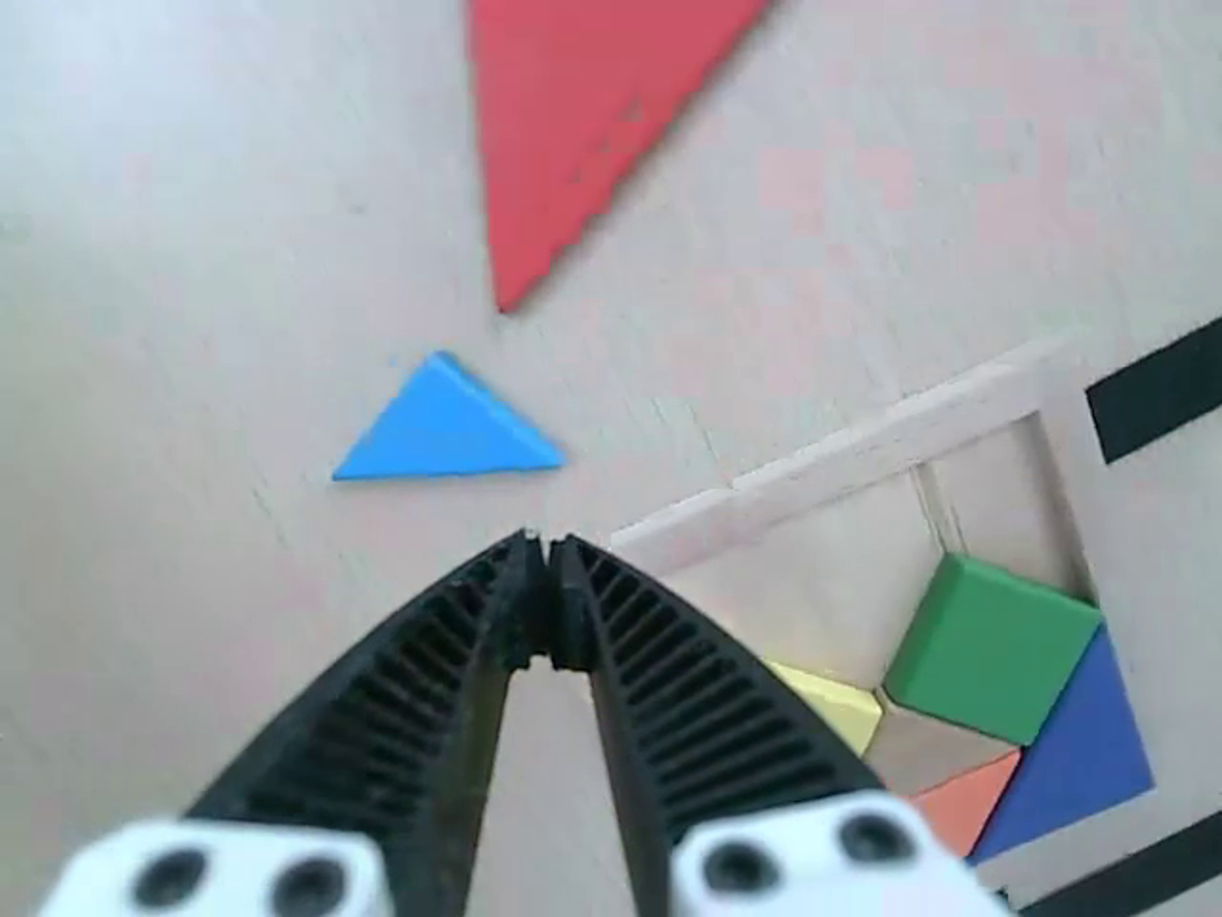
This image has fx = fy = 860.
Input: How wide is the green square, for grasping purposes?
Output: 4.0 centimetres
